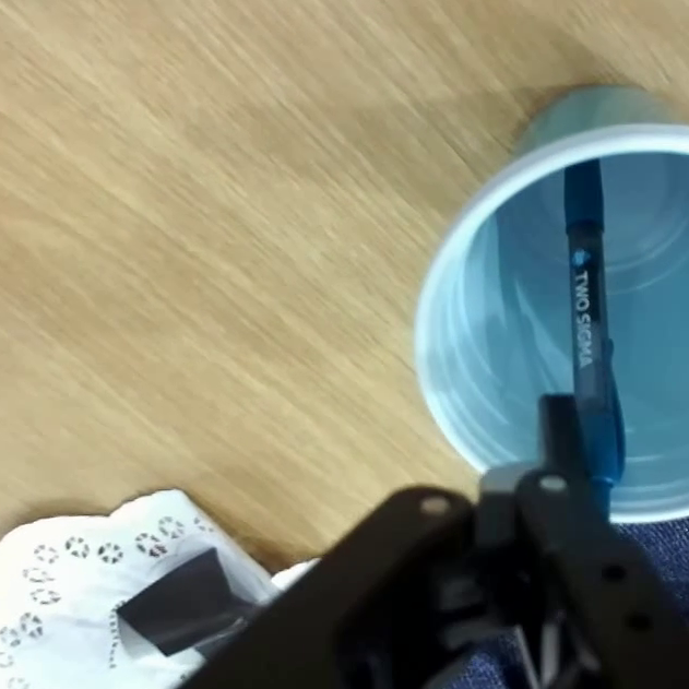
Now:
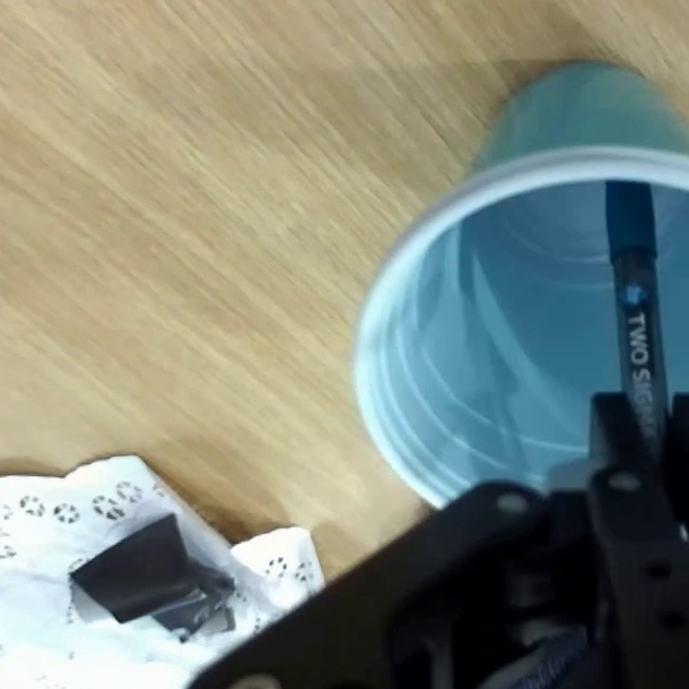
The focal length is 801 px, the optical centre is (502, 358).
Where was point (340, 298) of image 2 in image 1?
[371, 319]
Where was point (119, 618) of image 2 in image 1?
[165, 651]
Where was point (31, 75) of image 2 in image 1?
[85, 125]
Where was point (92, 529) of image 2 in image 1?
[134, 568]
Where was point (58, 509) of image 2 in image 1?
[102, 549]
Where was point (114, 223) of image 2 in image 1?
[159, 259]
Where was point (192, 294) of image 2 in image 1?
[232, 323]
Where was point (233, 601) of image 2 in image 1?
hidden
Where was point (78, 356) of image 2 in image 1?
[123, 391]
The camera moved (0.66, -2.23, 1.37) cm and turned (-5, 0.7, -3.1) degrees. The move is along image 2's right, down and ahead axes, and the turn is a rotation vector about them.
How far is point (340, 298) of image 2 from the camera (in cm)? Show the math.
Same point in image 1: (371, 319)
Lens distortion: small
Corrected for the turn = (371, 319) rotated by (5, -0.7, 3.1) degrees = (364, 241)
Shift in y = 241 - 298 = -57 px
Pixels from centre = 241 - 358 = -117 px
Depth = (focal length × move down - pixels from centre × move ahead) / shift = (801 × (-2.23) - (-117) × 1.37) / (-57) = (-1786.23 - (-160.29)) / (-57) = -1625.94 / (-57) = 28.5 cm
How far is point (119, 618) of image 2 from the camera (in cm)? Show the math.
Same point in image 1: (165, 651)
Lens distortion: small
Corrected for the turn = (165, 651) rotated by (5, -0.7, 3.1) degrees = (149, 557)
Shift in y = 557 - 618 = -61 px
Pixels from centre = 557 - 358 = 199 px
Depth = (focal length × move down - pixels from centre × move ahead) / shift = (801 × (-2.23) - 199 × 1.37) / (-61) = (-1786.23 - 272.63) / (-61) = -2058.86 / (-61) = 33.8 cm
